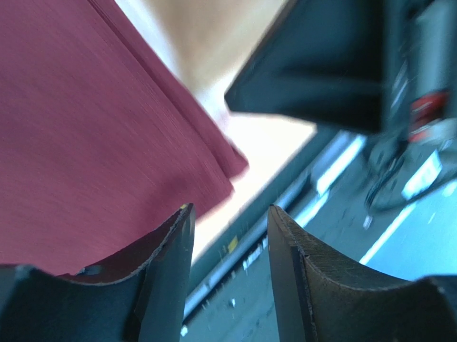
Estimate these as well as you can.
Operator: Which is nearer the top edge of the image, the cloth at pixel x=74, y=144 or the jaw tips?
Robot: the cloth at pixel x=74, y=144
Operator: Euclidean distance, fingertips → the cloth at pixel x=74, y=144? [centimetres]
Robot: 9.2cm
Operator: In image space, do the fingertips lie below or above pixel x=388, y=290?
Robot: above
